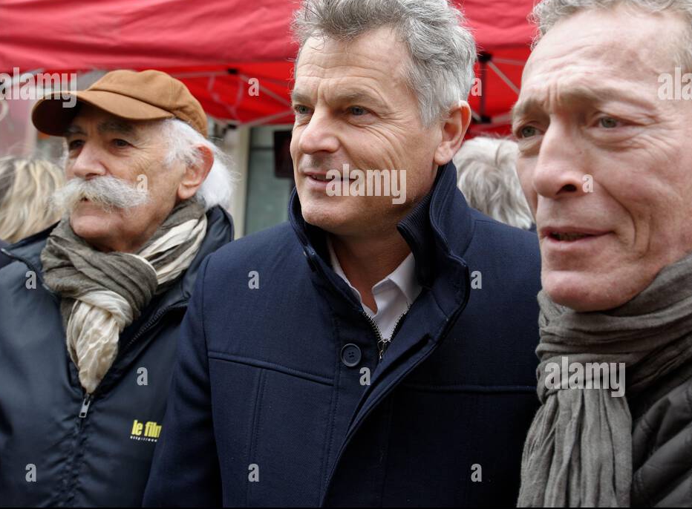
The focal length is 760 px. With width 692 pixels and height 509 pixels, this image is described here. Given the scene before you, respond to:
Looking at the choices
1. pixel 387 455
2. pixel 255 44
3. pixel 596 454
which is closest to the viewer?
pixel 596 454

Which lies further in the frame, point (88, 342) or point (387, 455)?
point (88, 342)

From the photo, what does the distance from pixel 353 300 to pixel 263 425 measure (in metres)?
0.33

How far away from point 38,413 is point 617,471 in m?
1.43

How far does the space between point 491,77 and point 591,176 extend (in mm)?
4348

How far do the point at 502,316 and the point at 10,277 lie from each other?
1418 millimetres

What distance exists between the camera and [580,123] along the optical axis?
1.21 meters

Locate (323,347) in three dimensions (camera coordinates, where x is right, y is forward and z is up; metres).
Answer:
(-0.05, 1.62, -0.20)

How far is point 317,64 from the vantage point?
165 centimetres

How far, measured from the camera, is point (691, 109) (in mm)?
1133

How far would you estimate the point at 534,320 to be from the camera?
164 cm

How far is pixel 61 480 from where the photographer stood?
6.29 ft

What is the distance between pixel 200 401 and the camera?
1.73 meters

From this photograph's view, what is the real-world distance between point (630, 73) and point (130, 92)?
155cm

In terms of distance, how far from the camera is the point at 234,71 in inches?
205

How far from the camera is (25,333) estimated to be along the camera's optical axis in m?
2.07

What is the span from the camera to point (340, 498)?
4.96 feet

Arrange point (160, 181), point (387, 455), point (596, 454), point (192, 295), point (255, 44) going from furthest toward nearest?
point (255, 44), point (160, 181), point (192, 295), point (387, 455), point (596, 454)

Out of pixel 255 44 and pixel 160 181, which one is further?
pixel 255 44

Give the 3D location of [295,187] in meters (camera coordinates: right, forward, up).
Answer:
(-0.11, 1.68, 0.15)

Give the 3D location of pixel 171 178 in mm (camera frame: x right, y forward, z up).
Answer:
(-522, 2280, 228)

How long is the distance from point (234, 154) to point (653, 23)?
755cm

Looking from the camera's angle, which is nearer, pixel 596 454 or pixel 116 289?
pixel 596 454
